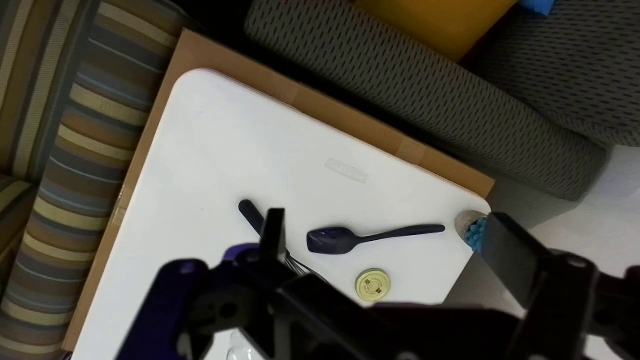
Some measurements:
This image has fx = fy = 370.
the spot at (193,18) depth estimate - 59.9 cm.
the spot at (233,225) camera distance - 62.0 cm.
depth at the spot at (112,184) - 63.4 cm.
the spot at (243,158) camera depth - 59.1 cm.
